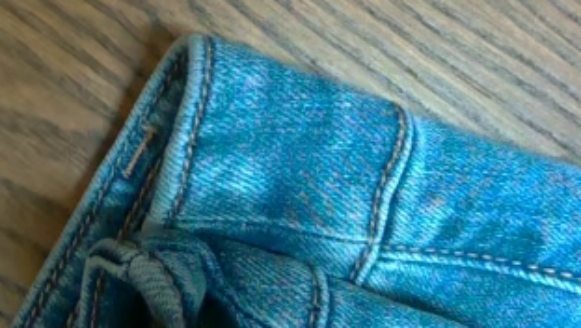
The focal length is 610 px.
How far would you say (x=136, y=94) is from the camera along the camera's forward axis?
10.5 centimetres

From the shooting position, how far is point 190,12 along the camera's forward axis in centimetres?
10.7

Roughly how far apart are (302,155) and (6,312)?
59 millimetres

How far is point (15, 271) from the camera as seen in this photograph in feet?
0.336

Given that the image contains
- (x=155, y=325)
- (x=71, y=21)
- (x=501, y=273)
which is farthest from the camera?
(x=501, y=273)

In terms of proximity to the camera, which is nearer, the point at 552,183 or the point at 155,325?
the point at 155,325

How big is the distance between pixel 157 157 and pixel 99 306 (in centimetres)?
2.7

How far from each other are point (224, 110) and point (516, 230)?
0.058 meters

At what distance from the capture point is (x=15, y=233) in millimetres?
102

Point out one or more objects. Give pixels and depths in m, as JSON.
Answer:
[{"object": "waistband", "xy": [328, 177], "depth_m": 0.111}]

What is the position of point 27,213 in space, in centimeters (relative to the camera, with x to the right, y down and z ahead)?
(-4.6, 0.9, 10.2)

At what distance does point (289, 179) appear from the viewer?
109 millimetres

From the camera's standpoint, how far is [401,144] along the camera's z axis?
113mm

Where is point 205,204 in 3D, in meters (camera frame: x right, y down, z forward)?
(-0.015, 0.007, 0.106)

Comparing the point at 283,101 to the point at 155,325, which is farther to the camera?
the point at 283,101

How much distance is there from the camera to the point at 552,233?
0.122 meters

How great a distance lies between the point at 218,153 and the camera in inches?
4.15

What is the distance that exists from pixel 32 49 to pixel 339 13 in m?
0.057
